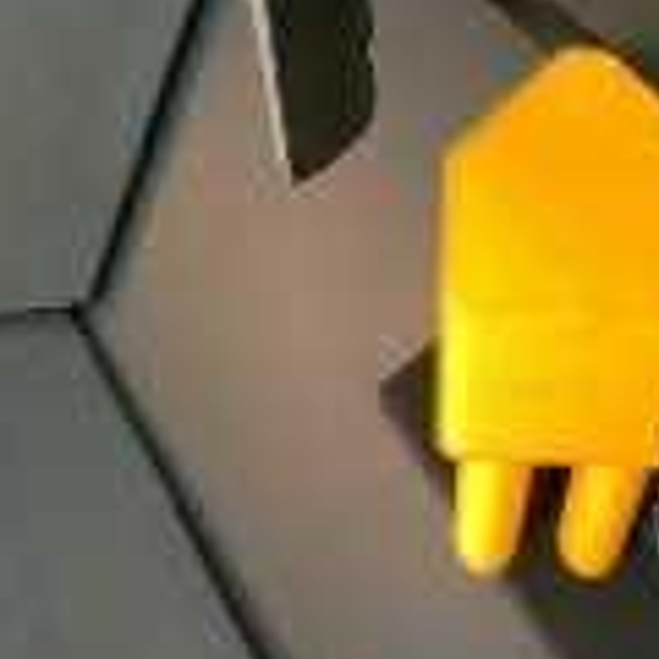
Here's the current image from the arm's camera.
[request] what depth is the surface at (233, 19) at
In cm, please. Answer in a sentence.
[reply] Relative to the camera, the surface at (233, 19) sits at a depth of 37.8 cm.
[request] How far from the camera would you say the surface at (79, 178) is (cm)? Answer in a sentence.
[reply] The camera's distance to the surface at (79, 178) comes out to 41.5 cm.
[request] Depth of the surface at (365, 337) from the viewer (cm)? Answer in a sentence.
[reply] Looking through the camera, the surface at (365, 337) is about 32.9 cm away.
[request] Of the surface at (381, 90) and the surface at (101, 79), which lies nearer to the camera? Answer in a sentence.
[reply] Of the two, the surface at (381, 90) and the surface at (101, 79), the one nearest the camera is the surface at (381, 90).
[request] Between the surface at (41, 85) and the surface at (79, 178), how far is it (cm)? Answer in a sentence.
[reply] The direct distance between the surface at (79, 178) and the surface at (41, 85) works out to 3.3 cm.
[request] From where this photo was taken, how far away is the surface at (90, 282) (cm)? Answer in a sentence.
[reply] The distance from the camera to the surface at (90, 282) is 43.3 cm.
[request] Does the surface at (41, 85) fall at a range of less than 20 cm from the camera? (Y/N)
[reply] N
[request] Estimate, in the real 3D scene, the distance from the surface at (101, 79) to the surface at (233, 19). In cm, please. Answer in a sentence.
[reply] The surface at (101, 79) and the surface at (233, 19) sit about 6.4 cm from each other.
